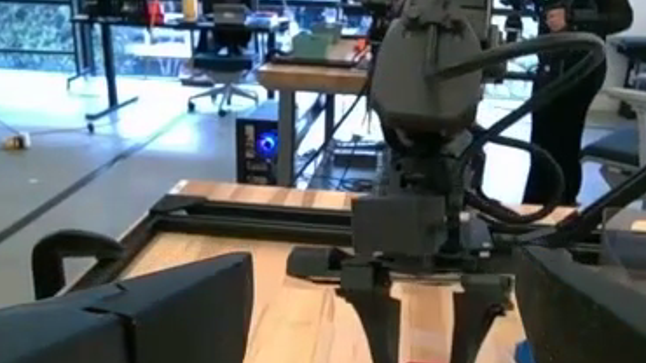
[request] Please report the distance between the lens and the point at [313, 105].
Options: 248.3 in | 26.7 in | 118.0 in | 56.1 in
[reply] 118.0 in
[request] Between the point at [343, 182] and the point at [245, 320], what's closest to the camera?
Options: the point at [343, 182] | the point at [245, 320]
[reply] the point at [245, 320]
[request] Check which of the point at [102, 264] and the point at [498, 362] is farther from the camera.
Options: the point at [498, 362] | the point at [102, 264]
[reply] the point at [102, 264]
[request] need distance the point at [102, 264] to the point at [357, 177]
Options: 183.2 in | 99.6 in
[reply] 99.6 in
